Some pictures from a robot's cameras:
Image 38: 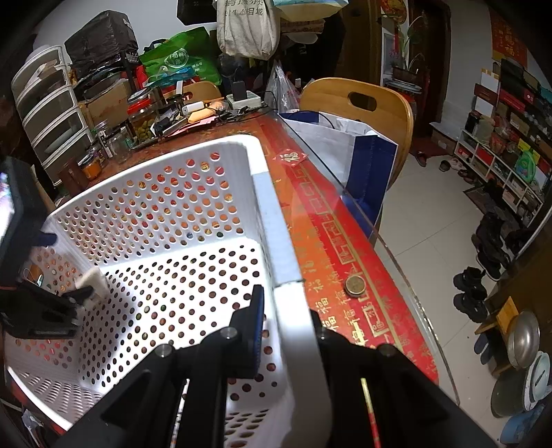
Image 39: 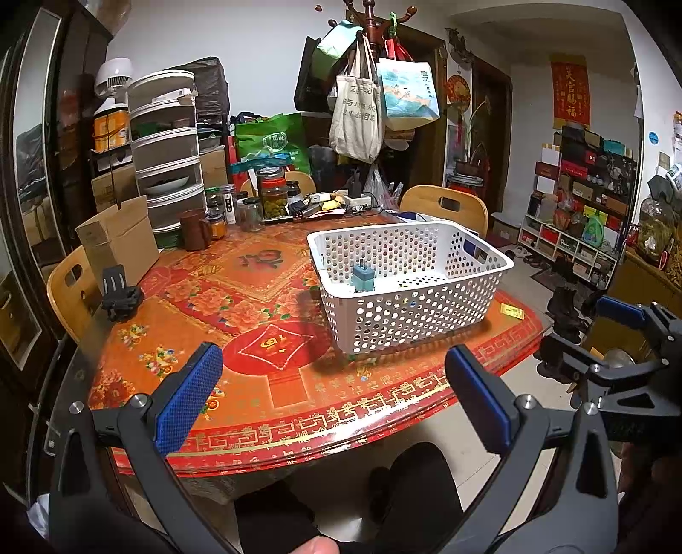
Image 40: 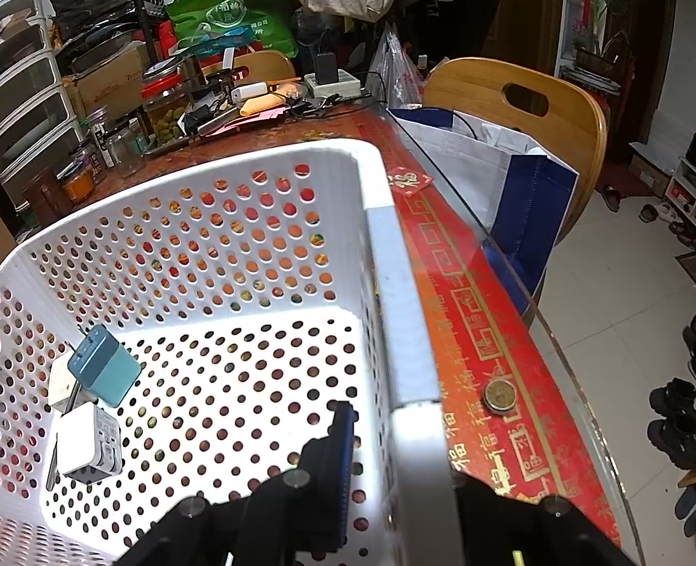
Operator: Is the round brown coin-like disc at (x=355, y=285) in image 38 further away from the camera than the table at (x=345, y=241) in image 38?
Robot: no
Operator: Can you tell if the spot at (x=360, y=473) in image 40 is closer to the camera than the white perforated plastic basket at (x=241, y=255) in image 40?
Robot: yes
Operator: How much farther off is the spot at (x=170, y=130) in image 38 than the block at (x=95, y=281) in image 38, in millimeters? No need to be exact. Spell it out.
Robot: three hundred twenty millimetres
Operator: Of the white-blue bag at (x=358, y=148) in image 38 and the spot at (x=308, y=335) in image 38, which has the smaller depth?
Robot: the spot at (x=308, y=335) in image 38
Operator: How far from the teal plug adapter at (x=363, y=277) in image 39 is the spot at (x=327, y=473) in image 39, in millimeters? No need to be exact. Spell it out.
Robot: eight hundred seventy-six millimetres
